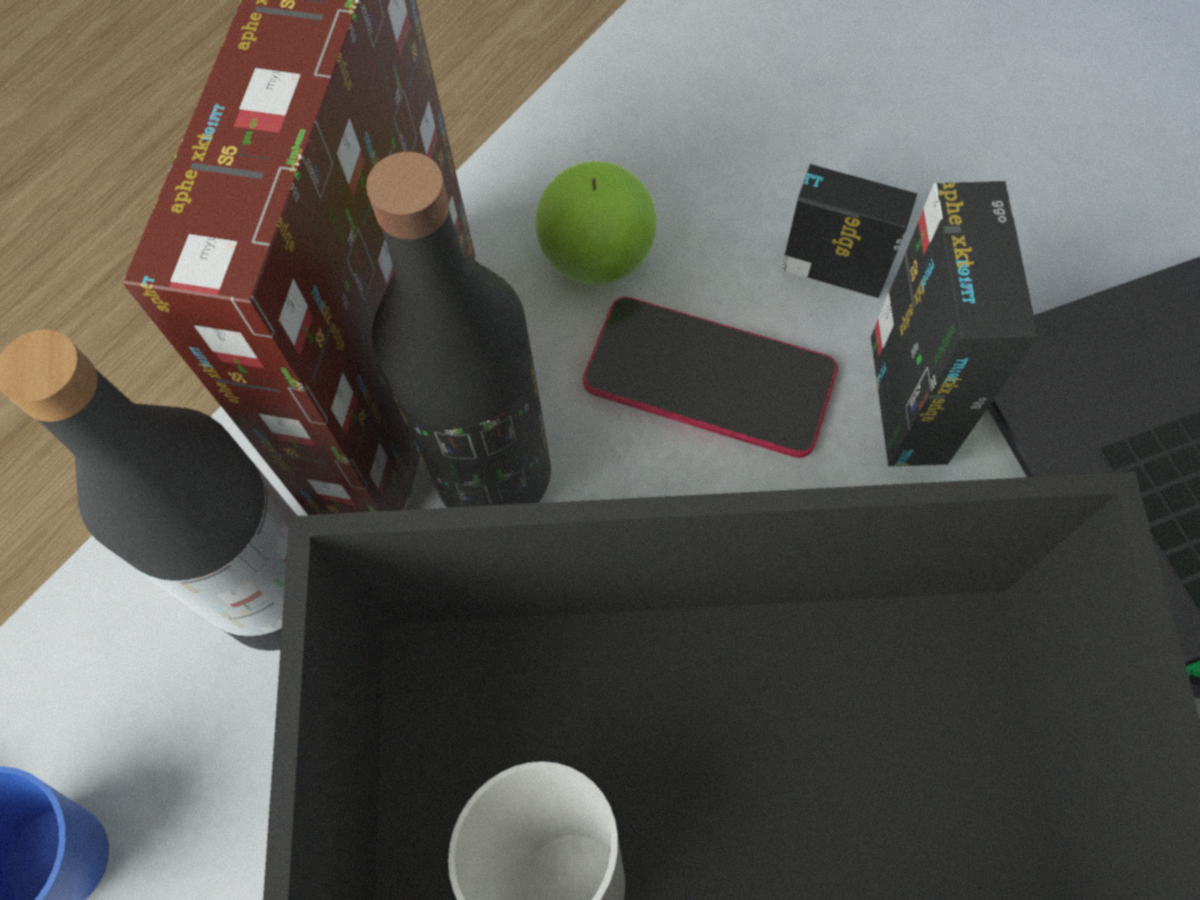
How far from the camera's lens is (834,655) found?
0.650 meters

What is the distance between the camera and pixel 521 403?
56.7cm

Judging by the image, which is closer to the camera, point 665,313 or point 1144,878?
point 1144,878

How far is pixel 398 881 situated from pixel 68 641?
10.01 inches

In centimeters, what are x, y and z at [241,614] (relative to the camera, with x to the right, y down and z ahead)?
(-19.3, 8.9, 58.7)

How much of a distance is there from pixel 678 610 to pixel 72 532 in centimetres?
122.6

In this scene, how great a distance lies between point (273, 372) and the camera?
480 millimetres

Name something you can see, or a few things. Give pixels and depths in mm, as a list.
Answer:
- phone (711, 376): 720 mm
- bottle (162, 488): 470 mm

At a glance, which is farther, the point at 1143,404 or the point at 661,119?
the point at 661,119

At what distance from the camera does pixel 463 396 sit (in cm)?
52.2

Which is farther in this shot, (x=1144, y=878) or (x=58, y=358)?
(x=1144, y=878)

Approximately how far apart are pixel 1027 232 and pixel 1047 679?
0.329 metres

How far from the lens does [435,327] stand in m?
0.492

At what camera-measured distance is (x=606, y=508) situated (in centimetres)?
51.3

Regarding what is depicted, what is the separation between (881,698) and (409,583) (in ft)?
0.928

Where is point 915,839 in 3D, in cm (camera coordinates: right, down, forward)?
(17.6, 21.8, 60.9)

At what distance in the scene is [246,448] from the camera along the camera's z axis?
71.7cm

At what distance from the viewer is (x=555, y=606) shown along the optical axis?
0.646 m
